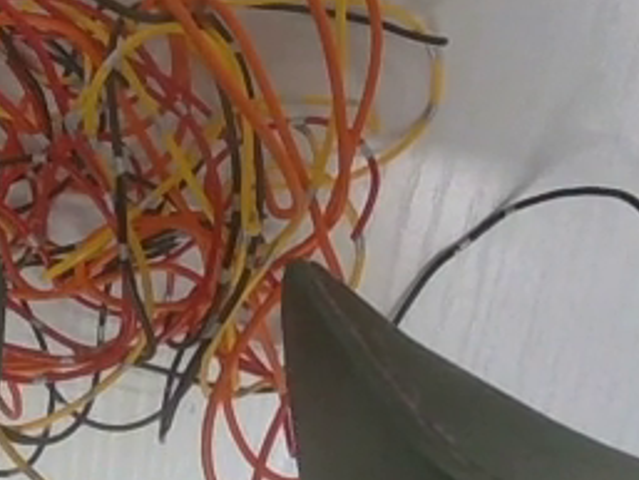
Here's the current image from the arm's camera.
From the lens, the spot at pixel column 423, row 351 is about 10.9 centimetres away.
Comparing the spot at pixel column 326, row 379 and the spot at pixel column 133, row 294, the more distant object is the spot at pixel column 133, row 294.
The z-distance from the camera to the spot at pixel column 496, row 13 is 18.5 centimetres.
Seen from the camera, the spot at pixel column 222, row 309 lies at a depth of 19.3 centimetres.
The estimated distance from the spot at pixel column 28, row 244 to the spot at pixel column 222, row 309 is 4.3 centimetres.
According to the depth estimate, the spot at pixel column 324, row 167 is 19.3 centimetres from the camera.
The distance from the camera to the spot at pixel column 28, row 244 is 19.8 centimetres.
